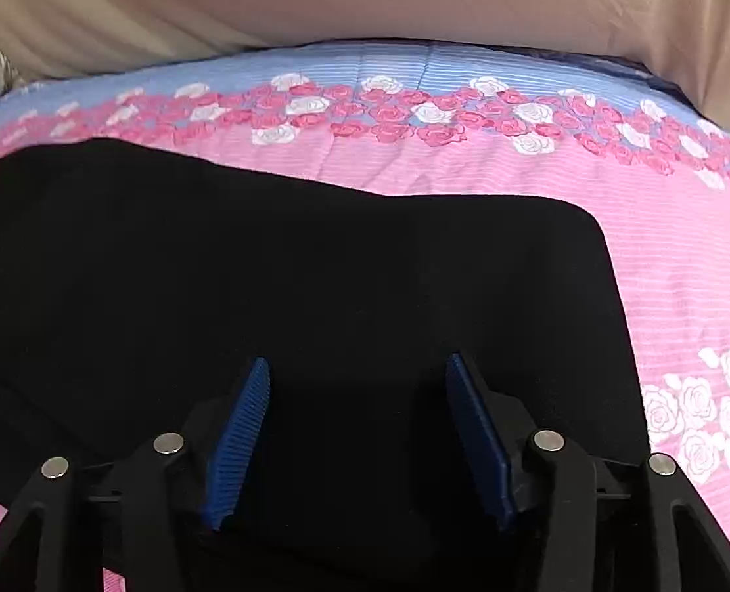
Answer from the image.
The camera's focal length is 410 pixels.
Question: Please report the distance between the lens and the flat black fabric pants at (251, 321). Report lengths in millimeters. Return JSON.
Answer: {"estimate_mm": 145}

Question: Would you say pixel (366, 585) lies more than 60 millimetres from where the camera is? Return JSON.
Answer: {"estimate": true}

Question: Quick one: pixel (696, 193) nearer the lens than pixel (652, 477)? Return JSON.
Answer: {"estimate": false}

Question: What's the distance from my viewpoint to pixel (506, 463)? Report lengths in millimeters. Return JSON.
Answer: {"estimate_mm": 73}

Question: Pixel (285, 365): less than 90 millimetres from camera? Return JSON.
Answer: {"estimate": false}

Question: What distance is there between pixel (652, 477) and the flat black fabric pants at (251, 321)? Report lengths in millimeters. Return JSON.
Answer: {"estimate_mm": 133}

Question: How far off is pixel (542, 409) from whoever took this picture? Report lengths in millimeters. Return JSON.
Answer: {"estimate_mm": 117}

